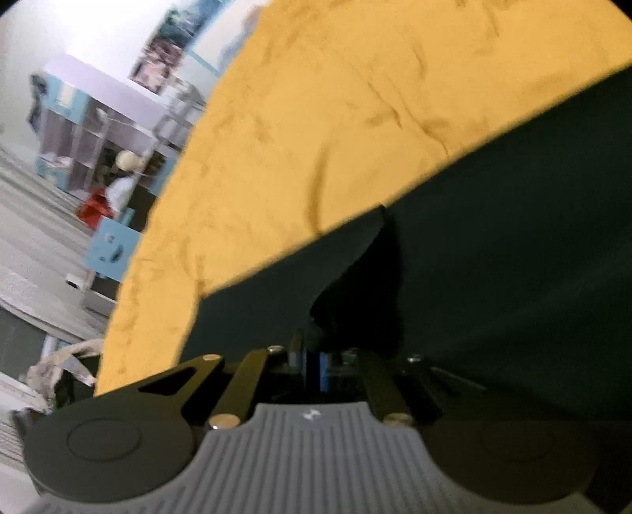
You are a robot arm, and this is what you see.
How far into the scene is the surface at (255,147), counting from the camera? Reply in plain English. 19.6 inches, roughly.
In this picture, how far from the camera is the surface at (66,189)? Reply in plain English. About 93.7 inches.
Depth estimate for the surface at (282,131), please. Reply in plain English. Estimated at 17.2 inches.
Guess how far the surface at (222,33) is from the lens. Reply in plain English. Around 54.7 inches.
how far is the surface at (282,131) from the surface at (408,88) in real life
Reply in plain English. Approximately 9.6 inches.
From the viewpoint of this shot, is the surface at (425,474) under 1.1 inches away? nope
